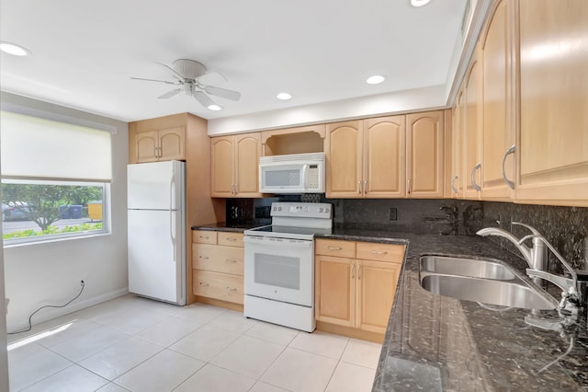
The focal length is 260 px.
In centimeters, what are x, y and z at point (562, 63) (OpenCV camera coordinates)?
(57, -28, 56)

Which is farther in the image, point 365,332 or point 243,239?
point 243,239

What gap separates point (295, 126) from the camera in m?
2.97

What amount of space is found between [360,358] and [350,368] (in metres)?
0.17

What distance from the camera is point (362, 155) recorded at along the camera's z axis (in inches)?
105

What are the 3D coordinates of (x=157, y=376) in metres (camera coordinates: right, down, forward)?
(-0.99, 1.31, 1.90)

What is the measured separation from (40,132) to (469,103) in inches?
150

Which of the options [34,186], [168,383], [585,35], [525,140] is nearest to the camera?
[585,35]

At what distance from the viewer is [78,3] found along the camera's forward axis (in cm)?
133

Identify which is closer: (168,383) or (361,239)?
(168,383)

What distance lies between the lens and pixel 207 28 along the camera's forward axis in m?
1.53

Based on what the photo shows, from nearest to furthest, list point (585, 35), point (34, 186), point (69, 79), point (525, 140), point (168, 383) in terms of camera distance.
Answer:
point (585, 35)
point (525, 140)
point (168, 383)
point (69, 79)
point (34, 186)

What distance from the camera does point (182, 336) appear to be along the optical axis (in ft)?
7.99

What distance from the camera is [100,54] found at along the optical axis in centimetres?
181

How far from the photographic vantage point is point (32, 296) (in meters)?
2.64

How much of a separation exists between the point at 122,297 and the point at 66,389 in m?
1.72

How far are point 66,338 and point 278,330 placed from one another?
1938mm

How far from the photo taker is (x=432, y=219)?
8.80 feet

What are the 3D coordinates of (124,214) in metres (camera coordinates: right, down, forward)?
(-2.23, 0.25, 3.43)

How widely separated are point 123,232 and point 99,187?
2.10 ft

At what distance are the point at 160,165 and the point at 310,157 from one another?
70.4 inches

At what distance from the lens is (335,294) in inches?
97.3

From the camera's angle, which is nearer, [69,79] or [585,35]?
[585,35]
